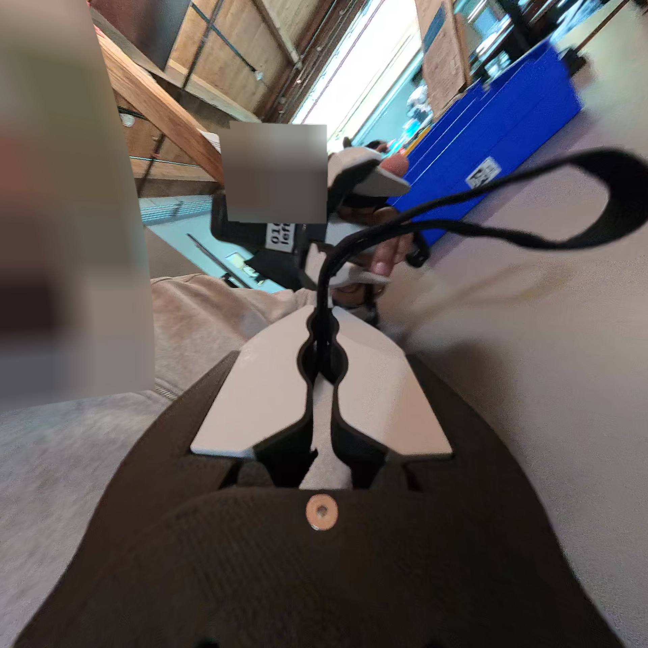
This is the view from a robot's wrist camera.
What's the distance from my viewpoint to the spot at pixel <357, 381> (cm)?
Roughly 8.5 centimeters from the viewpoint.

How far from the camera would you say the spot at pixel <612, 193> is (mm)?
Maybe 148 millimeters.

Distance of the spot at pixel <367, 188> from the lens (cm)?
19.8 centimeters or so.

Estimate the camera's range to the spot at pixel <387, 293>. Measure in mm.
Roughly 516 millimeters from the viewpoint.

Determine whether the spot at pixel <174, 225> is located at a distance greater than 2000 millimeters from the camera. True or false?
True.

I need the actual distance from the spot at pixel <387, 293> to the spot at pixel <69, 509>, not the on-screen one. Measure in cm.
Somewhere around 47.8 centimeters.

